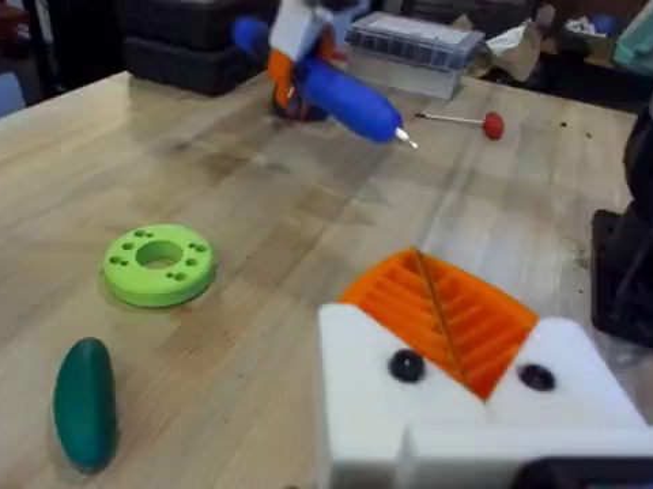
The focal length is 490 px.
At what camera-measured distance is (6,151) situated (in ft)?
1.78

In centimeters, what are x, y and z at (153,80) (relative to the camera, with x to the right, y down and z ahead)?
(-26.8, -25.3, 75.1)

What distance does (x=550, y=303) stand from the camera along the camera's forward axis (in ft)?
1.46

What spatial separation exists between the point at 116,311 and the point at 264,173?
0.25 metres

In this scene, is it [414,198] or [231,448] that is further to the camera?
[414,198]

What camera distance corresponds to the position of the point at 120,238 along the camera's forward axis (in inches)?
16.25

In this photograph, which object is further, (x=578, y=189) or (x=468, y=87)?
(x=468, y=87)

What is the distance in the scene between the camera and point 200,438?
0.30m

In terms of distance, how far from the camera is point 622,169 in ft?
2.23

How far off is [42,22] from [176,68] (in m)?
1.94

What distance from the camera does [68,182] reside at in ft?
1.66

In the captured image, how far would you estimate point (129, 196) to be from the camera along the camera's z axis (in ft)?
1.65

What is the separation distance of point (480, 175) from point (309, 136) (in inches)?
8.80

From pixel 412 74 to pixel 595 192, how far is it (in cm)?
34.4

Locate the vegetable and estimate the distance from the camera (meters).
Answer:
(85, 402), 0.277 meters

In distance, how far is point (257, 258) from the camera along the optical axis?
1.460 ft

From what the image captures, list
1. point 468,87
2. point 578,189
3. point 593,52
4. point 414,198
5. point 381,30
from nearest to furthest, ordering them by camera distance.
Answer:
point 414,198
point 578,189
point 381,30
point 468,87
point 593,52

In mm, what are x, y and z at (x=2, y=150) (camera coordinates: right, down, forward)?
(-371, -108, 545)
